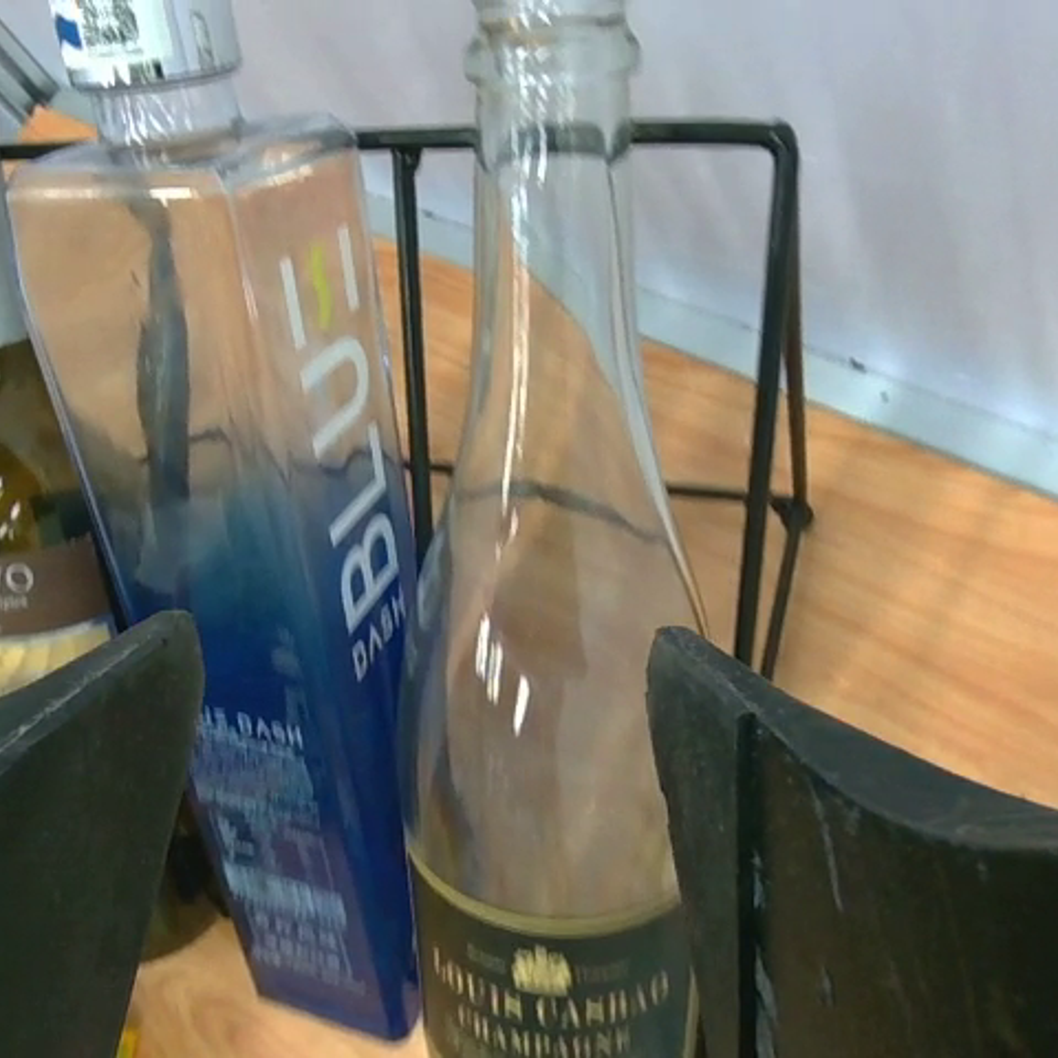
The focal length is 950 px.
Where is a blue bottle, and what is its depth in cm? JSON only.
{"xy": [285, 552], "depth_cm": 21.7}
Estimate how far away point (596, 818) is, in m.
0.217
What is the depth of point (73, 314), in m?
0.198
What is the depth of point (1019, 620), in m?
0.328
